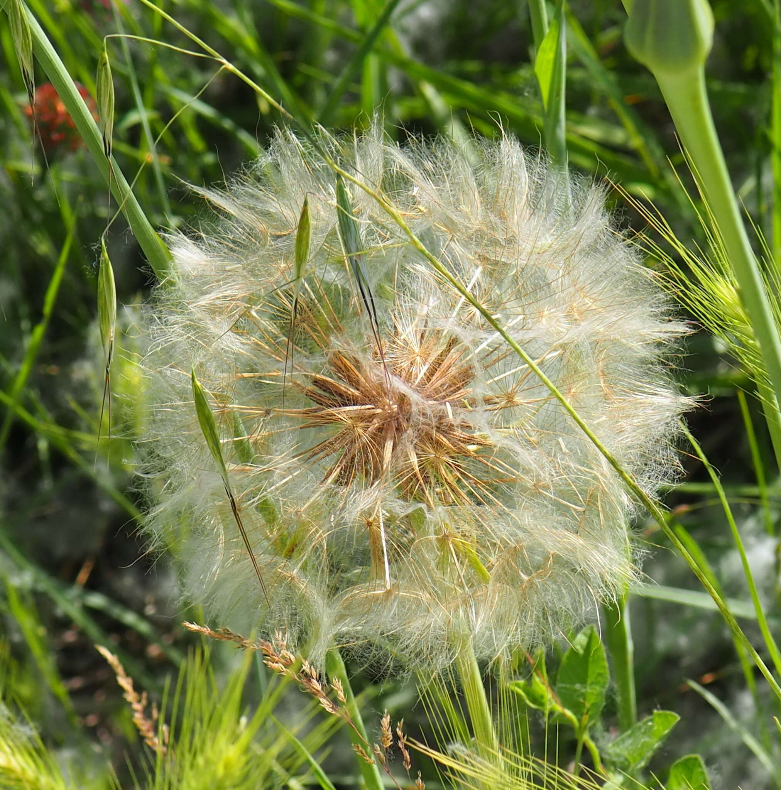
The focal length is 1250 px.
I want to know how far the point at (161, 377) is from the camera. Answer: 22.5 centimetres from the camera.
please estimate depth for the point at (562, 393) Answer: Somewhere near 22.2 centimetres.
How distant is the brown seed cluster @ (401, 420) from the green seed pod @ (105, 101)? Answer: 7.5 centimetres or so.
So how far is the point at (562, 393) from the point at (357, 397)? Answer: Around 3.7 centimetres.
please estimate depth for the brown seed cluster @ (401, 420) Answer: Approximately 22.3 centimetres.
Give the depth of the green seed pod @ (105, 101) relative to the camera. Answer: Roughly 18.8 centimetres.
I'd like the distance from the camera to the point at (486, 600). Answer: Roughly 21.5 centimetres from the viewpoint.
